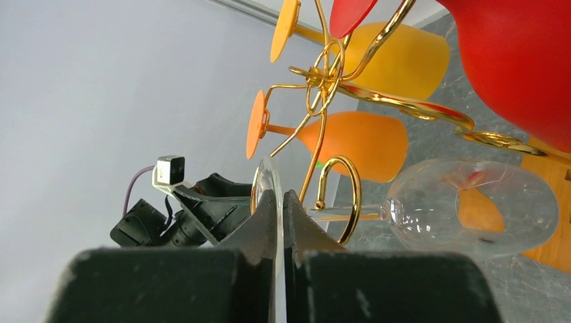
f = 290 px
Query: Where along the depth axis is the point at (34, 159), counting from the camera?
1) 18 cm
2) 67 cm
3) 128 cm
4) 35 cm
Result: 2)
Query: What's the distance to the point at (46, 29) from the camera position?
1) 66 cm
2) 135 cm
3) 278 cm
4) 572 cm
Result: 1)
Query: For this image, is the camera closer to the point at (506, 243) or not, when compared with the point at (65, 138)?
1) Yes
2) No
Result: 1)
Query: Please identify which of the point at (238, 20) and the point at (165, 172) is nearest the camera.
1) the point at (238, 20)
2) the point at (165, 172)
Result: 2)
